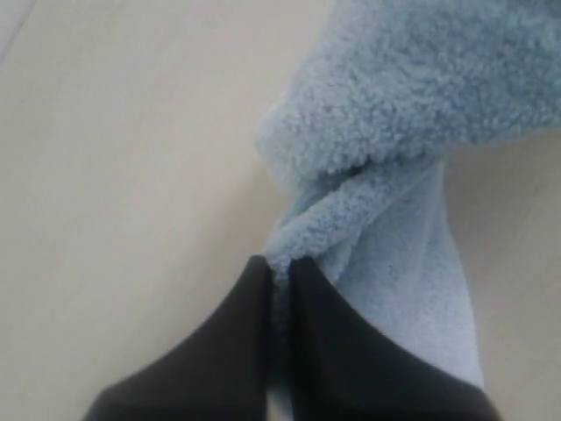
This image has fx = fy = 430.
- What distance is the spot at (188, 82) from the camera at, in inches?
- 13.4 inches
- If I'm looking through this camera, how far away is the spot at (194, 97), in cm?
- 33.7 centimetres
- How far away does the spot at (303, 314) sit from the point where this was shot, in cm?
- 8.5 centimetres
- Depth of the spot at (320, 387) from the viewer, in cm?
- 6.0 centimetres
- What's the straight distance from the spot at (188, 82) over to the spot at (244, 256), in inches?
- 5.7 inches
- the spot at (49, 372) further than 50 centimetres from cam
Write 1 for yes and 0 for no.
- 0
